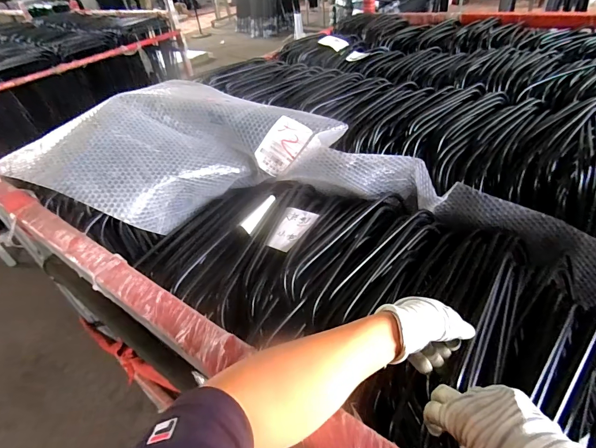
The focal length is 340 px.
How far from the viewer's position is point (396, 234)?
63.8cm

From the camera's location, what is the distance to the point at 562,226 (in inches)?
24.21

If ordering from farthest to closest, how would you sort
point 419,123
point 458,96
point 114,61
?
point 114,61 → point 458,96 → point 419,123

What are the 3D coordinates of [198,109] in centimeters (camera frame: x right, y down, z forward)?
(-20.9, -24.0, 72.1)

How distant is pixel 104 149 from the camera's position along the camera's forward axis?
2.125ft

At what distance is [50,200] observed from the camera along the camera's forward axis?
2.239 ft

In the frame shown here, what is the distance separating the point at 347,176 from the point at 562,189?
0.377 metres

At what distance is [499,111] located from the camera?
814 millimetres

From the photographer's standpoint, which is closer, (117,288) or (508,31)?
(117,288)

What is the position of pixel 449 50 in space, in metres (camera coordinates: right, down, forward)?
(0.563, -0.645, 1.264)

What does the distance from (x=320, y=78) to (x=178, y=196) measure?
0.566m

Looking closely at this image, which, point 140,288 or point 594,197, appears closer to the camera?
point 140,288

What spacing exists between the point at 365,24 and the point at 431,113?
0.933 metres

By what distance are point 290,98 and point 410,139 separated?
0.349m

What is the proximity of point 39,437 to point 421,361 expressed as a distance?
66.83 inches

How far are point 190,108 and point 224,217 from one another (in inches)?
9.60

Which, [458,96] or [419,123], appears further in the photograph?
[458,96]

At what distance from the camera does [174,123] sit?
735mm

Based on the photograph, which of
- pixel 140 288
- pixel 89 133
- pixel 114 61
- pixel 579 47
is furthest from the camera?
pixel 114 61

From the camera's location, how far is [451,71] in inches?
39.57

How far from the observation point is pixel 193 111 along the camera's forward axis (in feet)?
2.379

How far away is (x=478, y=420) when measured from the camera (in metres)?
0.300

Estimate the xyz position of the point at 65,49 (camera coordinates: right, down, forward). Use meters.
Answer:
(-1.336, -0.999, 1.965)
